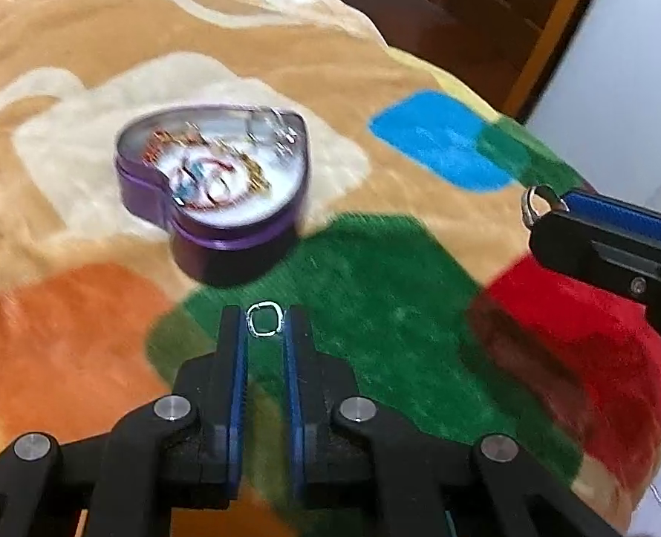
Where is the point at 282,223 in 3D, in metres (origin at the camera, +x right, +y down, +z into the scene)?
(-0.020, -0.019, 0.193)

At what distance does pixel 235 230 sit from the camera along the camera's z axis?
17.9 centimetres

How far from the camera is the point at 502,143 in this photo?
12.53 inches

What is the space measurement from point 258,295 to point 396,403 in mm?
76

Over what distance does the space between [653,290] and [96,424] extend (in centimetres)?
16.9

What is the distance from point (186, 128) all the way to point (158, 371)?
5.32 inches

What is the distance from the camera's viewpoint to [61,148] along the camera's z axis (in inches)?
8.52

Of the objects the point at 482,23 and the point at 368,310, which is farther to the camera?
the point at 482,23

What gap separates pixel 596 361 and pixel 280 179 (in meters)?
0.194

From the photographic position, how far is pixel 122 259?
189mm

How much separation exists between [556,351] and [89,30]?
1.171ft

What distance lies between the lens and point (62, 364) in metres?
0.141

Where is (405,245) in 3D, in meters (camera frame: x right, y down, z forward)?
(0.037, -0.011, 0.225)

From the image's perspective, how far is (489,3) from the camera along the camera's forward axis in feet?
5.618

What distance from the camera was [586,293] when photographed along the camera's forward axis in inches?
9.31

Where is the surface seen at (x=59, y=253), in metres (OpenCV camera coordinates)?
(-0.118, -0.004, 0.176)

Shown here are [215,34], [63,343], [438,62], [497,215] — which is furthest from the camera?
[438,62]

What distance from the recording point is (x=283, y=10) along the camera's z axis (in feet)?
1.747

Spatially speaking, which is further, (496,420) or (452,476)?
(496,420)

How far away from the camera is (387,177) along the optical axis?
26.1 cm

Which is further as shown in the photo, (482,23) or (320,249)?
(482,23)

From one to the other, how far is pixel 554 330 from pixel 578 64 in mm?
1107

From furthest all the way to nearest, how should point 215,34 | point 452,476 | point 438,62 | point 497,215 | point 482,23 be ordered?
point 482,23, point 438,62, point 215,34, point 497,215, point 452,476
